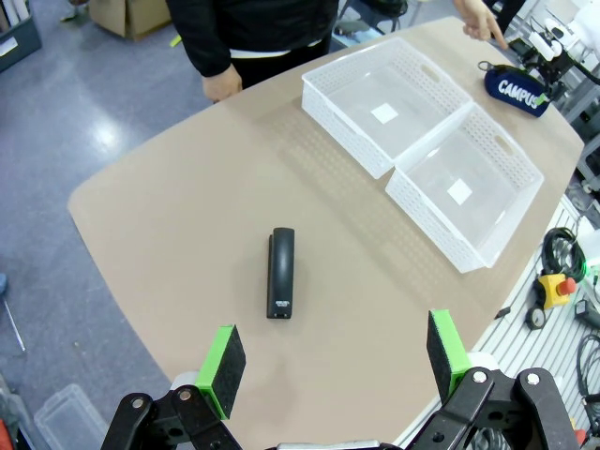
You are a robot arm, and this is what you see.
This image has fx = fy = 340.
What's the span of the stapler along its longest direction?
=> 11 centimeters.
